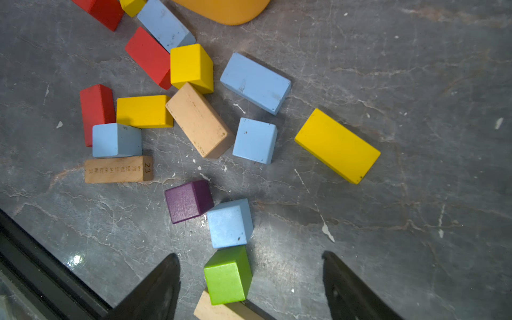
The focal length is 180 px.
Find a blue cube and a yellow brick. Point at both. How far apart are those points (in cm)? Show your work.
Blue cube: at (256, 135), depth: about 14.3 cm
Yellow brick: at (340, 149), depth: about 14.4 cm
Difference in the image plane: about 6.8 cm
Depth difference = 14.4 - 14.3 = 0.1 cm
Total distance = sqrt(difference in the image plane^2 + depth difference^2) = sqrt(6.8^2 + 0.1^2) = 6.8 cm
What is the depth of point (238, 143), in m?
0.146
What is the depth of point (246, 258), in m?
0.167
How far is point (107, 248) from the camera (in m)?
0.204
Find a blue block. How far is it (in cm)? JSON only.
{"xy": [230, 221], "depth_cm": 14.6}
